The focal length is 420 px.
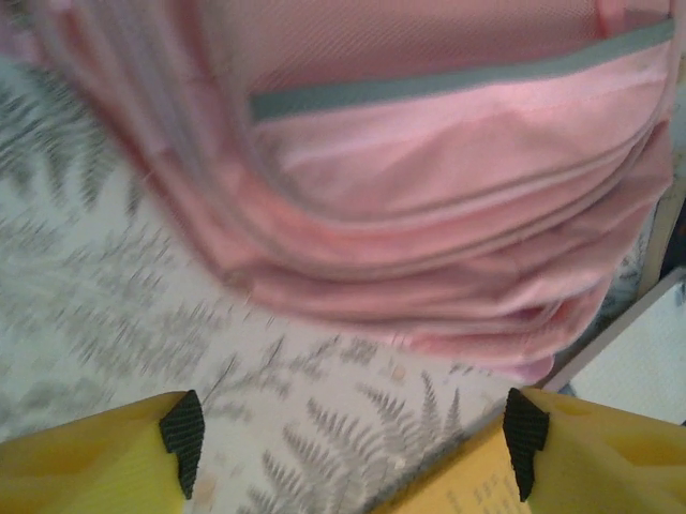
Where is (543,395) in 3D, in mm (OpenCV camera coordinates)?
(40, 28, 84)

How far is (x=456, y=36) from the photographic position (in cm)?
17.1

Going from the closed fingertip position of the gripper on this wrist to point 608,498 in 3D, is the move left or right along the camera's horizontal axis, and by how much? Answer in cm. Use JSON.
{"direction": "right", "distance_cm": 3.6}

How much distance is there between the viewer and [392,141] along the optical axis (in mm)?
163

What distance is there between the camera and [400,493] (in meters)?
0.255

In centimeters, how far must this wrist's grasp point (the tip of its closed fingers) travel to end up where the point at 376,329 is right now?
9.8

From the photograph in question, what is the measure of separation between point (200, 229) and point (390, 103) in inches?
3.63

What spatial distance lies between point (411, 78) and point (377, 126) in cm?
2.0

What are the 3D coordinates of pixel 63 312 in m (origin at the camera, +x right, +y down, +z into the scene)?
(-0.134, 0.026, 0.196)

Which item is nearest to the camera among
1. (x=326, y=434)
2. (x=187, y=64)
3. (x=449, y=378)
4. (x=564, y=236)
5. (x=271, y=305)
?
(x=187, y=64)

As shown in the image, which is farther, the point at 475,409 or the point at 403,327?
the point at 475,409

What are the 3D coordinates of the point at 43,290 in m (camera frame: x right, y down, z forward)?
(-0.141, 0.015, 0.192)

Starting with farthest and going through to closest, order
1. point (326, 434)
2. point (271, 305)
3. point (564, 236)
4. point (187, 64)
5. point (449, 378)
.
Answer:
point (449, 378) > point (326, 434) > point (564, 236) > point (271, 305) > point (187, 64)

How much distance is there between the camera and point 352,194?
0.165 meters

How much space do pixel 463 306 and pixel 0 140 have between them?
0.731 feet

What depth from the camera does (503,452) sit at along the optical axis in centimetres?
26.3

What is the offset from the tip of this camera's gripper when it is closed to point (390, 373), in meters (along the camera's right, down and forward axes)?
(0.025, 0.035, 0.157)

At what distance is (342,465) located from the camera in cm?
24.5

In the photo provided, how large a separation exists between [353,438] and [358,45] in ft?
0.680

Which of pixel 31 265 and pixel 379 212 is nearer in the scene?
pixel 379 212

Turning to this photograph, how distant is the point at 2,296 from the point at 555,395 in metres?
0.225

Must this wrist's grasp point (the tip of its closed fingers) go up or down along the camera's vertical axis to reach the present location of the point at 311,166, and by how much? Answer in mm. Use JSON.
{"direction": "up", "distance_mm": 69}

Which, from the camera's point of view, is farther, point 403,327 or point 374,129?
point 403,327

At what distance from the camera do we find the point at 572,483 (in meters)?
0.068

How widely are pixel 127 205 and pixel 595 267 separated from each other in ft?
0.762

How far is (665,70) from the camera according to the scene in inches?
7.95

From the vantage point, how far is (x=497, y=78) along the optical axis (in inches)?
6.22
